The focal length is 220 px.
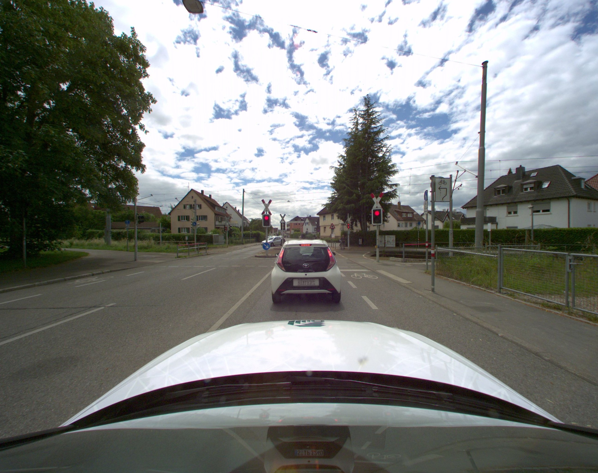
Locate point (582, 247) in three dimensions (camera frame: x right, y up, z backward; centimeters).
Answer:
(2483, -108, -1989)

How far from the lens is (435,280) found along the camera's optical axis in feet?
24.0

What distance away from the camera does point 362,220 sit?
2815 centimetres

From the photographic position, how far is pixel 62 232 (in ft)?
48.6

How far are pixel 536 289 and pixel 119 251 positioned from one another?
28011mm

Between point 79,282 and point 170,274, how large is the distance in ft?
9.27

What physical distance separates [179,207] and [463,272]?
58.6 metres

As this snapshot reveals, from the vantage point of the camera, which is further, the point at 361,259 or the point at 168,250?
the point at 168,250

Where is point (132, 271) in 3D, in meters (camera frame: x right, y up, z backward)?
(-8.09, -1.71, -10.57)

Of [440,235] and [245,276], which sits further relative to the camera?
[440,235]

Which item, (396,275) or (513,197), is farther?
(513,197)

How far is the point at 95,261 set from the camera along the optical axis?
44.8 feet

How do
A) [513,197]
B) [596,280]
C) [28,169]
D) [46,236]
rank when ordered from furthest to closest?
[513,197], [46,236], [28,169], [596,280]

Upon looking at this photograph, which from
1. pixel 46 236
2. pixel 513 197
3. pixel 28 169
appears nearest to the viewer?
pixel 28 169

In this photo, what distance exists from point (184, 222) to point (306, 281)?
185 feet

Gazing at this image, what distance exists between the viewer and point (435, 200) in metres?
5.95

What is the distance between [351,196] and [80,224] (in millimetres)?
23439

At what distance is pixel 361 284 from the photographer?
7093mm

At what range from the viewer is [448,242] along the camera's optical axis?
2393 centimetres

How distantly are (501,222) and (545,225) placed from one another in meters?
9.99

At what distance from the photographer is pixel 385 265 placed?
11.4m

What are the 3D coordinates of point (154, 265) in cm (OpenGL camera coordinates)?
(-876, -173, -1320)

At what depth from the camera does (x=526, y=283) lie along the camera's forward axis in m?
5.93
